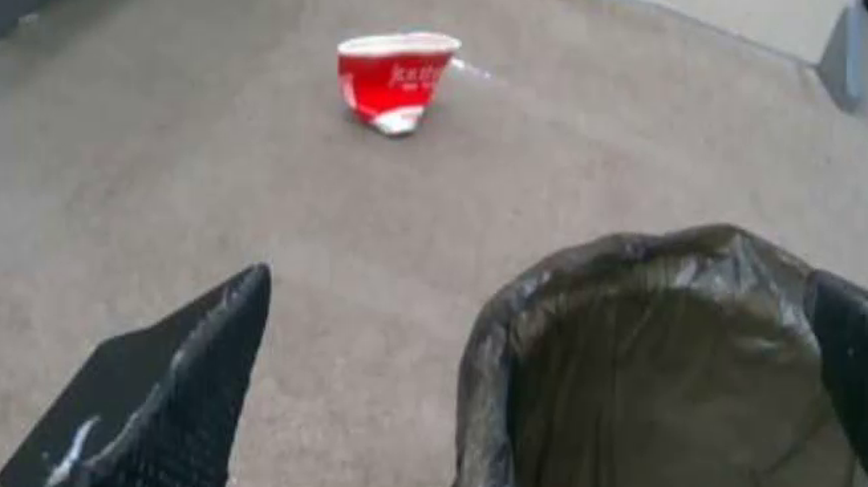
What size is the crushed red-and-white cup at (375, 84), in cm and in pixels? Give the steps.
Real size ≈ 12.2 cm
Edge pixels: (340, 84), (437, 84)
Size in pixels = 437 - 340 = 97 px
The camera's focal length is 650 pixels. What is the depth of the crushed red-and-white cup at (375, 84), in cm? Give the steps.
Distance = focal length * real size / size in pixels = 650 * 12.2 / 97 = 81.8 cm
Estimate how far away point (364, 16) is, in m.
0.966
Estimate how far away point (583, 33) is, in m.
1.128
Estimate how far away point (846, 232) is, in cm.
93.2
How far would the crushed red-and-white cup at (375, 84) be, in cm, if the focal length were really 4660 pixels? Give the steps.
Distance = focal length * real size / size in pixels = 4660 * 12.2 / 97 = 586.1 cm
